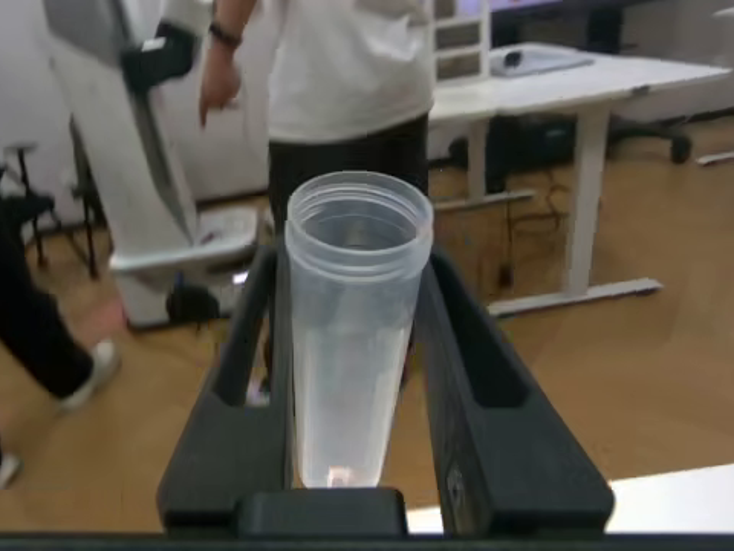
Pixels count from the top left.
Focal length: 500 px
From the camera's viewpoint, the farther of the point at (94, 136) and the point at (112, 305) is the point at (112, 305).
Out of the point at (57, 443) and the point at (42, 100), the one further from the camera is the point at (42, 100).
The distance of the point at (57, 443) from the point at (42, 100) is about 2.13 m.
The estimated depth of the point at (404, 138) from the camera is 1.02 m.
